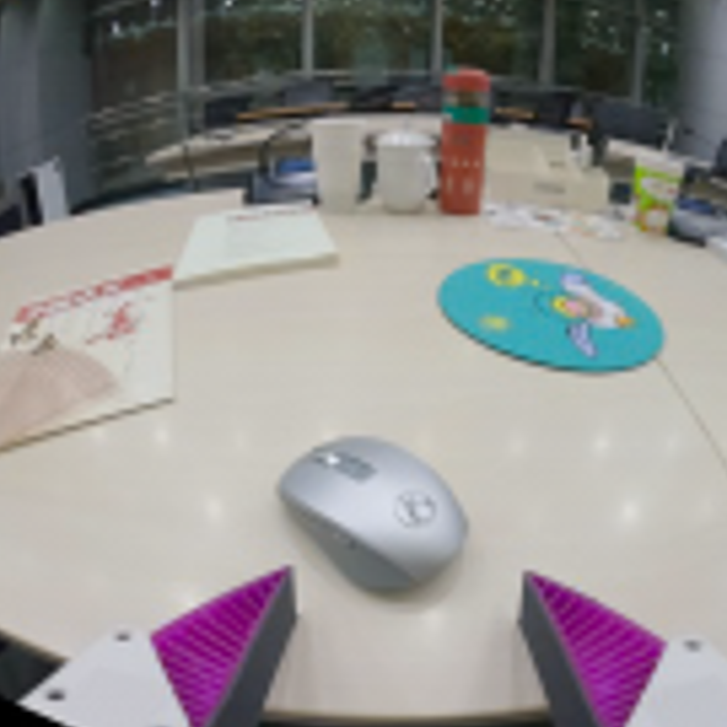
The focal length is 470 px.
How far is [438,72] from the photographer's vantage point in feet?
14.846

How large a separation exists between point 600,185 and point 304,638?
2.664 feet

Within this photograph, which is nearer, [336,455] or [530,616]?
[530,616]

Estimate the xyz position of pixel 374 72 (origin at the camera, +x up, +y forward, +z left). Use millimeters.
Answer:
(3254, 4526, -36)

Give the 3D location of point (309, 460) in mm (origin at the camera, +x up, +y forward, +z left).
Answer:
(-48, 234, 28)

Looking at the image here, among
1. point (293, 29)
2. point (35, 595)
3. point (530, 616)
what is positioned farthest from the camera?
point (293, 29)

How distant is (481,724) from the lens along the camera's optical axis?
14.5 cm

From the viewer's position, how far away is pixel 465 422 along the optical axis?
0.950 ft

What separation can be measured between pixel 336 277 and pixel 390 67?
514.9 centimetres

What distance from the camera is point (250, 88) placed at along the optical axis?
453.0 cm

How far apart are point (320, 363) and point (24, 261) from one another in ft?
2.331

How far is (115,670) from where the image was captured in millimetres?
79

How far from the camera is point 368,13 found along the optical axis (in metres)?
4.105

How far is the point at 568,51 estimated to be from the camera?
424.8 cm

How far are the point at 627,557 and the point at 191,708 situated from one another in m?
0.212

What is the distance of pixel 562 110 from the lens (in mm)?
2685

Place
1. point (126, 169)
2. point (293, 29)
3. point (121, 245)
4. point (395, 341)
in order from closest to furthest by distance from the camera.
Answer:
point (395, 341)
point (121, 245)
point (293, 29)
point (126, 169)

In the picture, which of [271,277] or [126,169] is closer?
[271,277]

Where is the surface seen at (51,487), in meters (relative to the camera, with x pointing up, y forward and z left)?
(-0.074, 0.247, 0.206)

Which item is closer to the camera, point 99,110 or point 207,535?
point 207,535

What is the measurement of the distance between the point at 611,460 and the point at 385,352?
0.597ft

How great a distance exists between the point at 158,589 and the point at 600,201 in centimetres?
83.4

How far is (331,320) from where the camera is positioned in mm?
403
